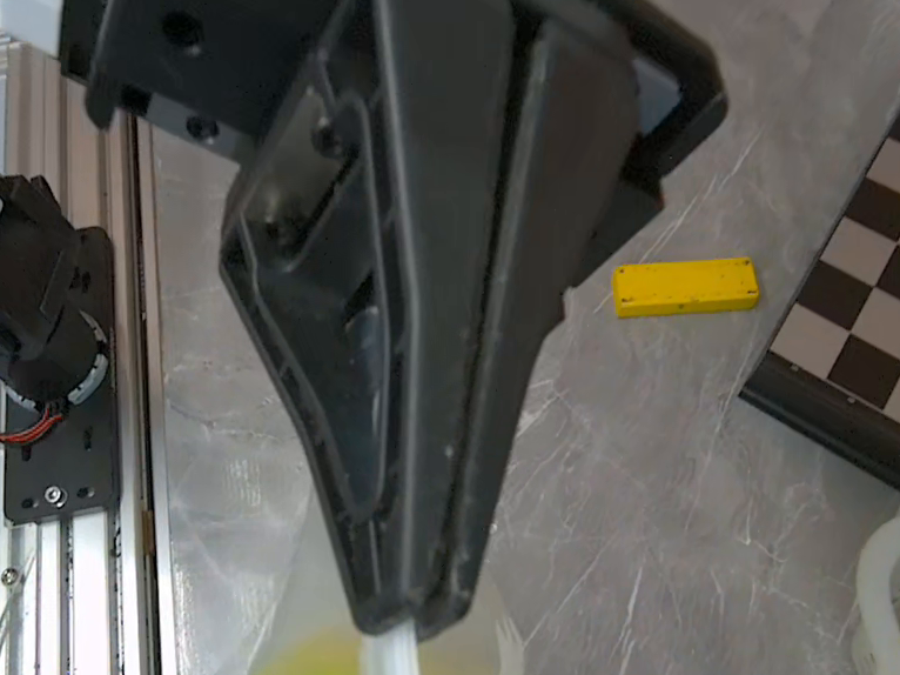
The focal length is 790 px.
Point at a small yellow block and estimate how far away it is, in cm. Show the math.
Position in the image: (709, 285)
Edges: (614, 291), (757, 283)
Size in pixels = √((757 − 614)² + (291 − 283)²) = 143 px
Real size ≈ 9.5 cm
Distance = focal length × real size / size in pixels = 790 × 9.5 / 143 = 52.5 cm
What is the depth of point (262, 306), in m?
0.136
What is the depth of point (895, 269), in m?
0.495
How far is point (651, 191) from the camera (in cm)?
15.7
